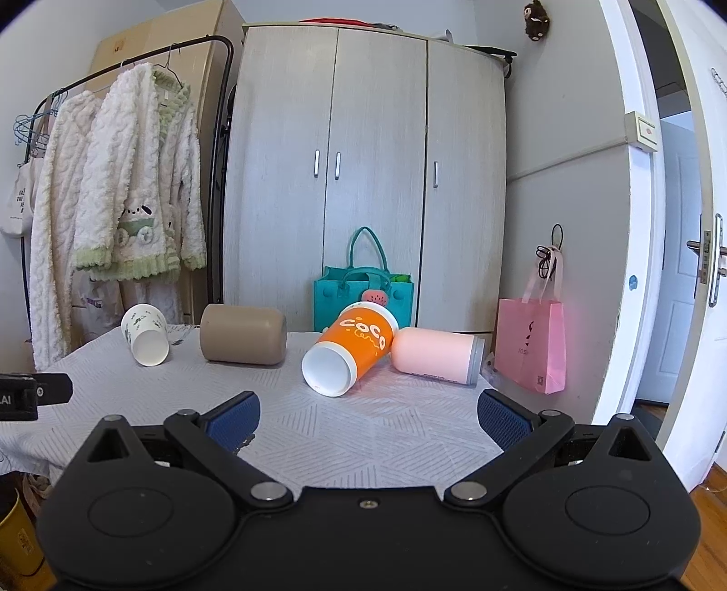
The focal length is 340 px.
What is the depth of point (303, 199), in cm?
104.3
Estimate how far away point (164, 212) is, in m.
0.795
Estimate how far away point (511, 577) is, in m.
0.034
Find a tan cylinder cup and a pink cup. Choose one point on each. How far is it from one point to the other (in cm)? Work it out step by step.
Tan cylinder cup: at (243, 333), depth ≈ 38.1 cm
Pink cup: at (436, 357), depth ≈ 38.8 cm
Offset in the image plane ≈ 22.7 cm
Depth offset = 38.8 - 38.1 = 0.7 cm
Distance = √(offset in the image plane² + depth offset²) = √(22.7² + 0.7²) = 22.7 cm
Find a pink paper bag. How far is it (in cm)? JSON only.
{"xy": [532, 346], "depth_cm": 89.9}
